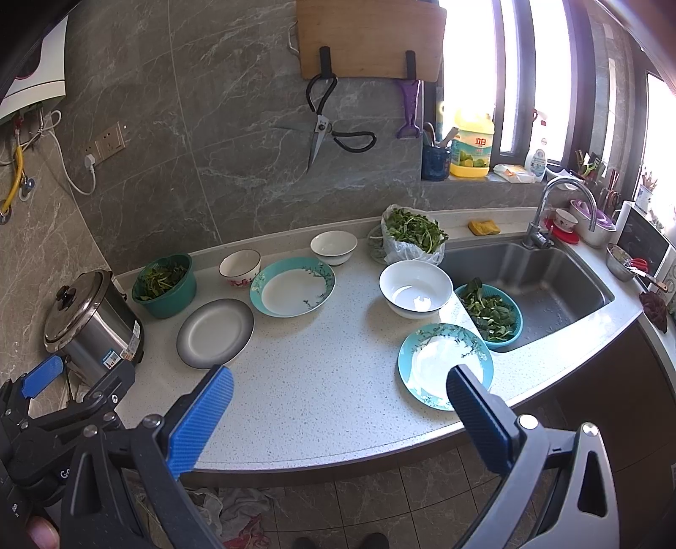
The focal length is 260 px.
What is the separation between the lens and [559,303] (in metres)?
0.752

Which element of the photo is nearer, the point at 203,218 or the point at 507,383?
the point at 507,383

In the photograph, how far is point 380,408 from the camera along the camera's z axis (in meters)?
0.393

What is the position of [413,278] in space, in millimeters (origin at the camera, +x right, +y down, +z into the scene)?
(171, -27, 573)

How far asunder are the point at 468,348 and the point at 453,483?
0.963m

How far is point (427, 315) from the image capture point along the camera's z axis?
49.9cm

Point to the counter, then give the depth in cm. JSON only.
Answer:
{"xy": [320, 380], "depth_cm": 44.1}

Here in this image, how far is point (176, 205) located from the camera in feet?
1.866

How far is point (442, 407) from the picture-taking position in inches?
14.62

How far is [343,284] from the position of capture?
0.615m

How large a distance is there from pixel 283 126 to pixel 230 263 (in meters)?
0.373

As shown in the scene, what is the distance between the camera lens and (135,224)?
568 mm

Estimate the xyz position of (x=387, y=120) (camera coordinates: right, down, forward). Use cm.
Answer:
(11.7, -40.6, 51.6)

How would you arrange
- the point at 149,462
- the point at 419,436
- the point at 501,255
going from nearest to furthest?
the point at 149,462 < the point at 419,436 < the point at 501,255

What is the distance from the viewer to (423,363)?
445 millimetres

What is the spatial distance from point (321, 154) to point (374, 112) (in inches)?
6.62

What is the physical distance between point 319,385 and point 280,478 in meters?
0.190

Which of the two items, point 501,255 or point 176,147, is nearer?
point 176,147
